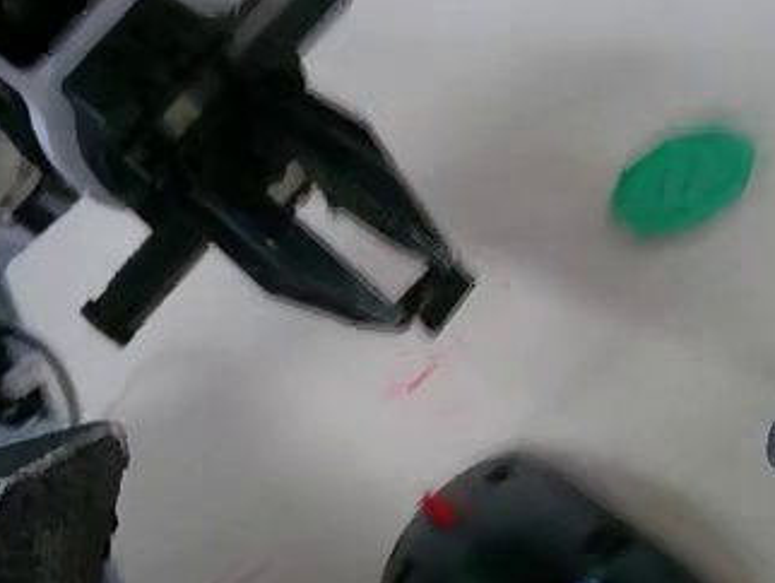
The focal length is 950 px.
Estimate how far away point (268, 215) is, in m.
0.209
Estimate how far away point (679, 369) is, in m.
0.253
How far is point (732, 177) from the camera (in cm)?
28.3
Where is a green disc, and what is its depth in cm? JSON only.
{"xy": [696, 172], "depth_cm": 29.5}
